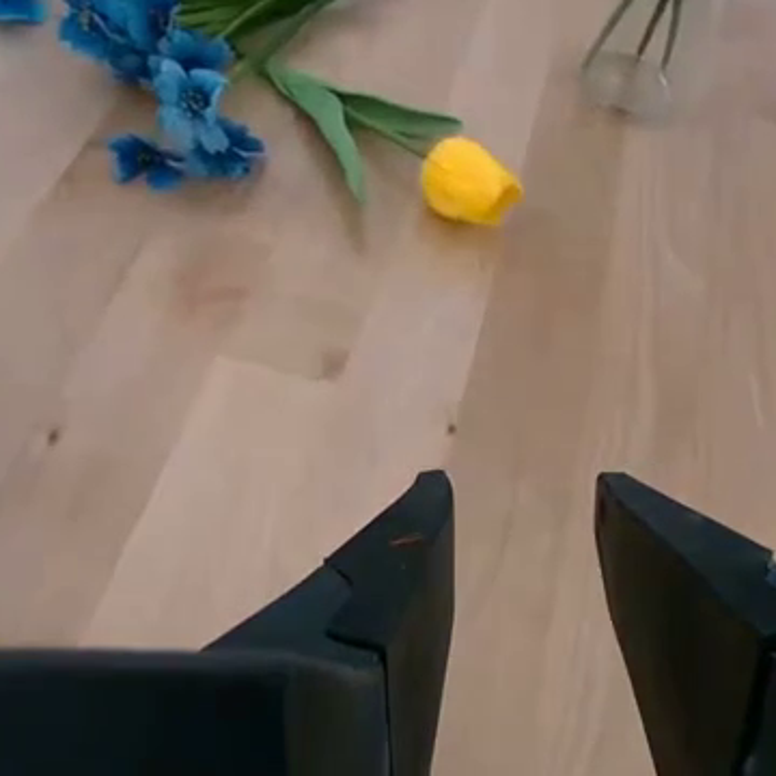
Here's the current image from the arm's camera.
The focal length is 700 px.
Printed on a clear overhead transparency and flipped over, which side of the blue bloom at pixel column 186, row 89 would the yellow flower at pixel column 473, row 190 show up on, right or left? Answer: left
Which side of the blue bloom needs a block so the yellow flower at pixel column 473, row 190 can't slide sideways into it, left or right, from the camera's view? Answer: right
